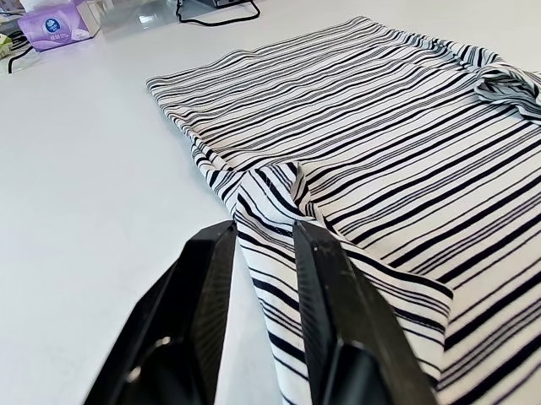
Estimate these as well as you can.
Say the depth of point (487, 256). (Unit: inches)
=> About 5.2 in.
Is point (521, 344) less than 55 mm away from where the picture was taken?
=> no
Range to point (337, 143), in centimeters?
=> The camera is 20.8 cm from point (337, 143).
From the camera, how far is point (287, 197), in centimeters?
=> It's roughly 15.1 cm from the lens.
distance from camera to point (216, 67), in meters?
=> The camera is 0.333 m from point (216, 67).
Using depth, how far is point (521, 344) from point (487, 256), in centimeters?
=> Close to 4.5 cm.
